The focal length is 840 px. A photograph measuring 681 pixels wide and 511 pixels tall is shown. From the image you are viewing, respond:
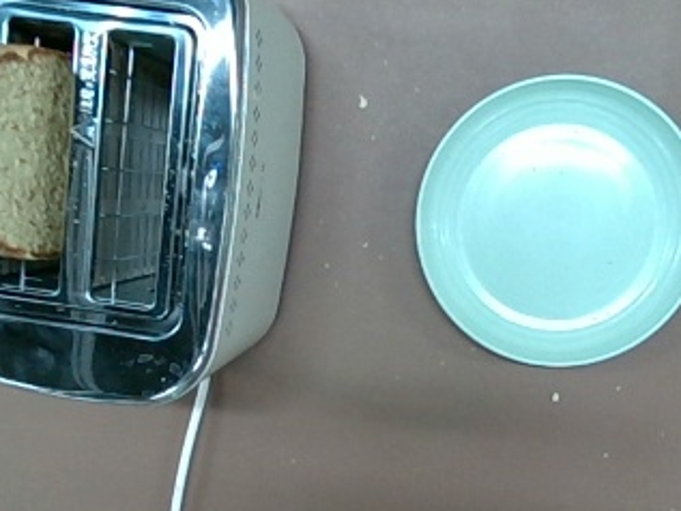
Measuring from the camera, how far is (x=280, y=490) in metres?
0.628

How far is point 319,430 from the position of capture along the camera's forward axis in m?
0.620

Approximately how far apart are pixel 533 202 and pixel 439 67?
11.5 centimetres

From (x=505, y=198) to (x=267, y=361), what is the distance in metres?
0.211

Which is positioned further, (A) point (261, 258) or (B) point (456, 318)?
(B) point (456, 318)

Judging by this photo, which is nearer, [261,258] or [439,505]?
[261,258]

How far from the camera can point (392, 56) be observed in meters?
0.595

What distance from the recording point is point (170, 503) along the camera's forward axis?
2.098ft

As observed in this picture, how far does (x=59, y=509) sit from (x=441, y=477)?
30.2 centimetres

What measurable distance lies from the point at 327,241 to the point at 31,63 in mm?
243

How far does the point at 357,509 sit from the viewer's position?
62.0 cm

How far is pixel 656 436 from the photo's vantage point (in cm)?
58.5

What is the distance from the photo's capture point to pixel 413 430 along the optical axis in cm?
61.0

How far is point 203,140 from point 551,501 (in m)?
0.370

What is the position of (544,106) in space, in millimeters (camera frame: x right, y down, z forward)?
(139, -101, 568)

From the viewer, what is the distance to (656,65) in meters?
0.570

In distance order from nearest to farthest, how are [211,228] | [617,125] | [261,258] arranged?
1. [211,228]
2. [261,258]
3. [617,125]

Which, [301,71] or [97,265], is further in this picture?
[301,71]

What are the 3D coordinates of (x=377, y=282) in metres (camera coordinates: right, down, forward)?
(0.027, 0.020, 0.607)

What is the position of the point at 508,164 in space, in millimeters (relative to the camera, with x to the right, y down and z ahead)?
(117, -63, 580)

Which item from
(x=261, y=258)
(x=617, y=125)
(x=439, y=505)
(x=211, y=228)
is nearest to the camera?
(x=211, y=228)

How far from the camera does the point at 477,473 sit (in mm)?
605

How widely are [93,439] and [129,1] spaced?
1.158 feet
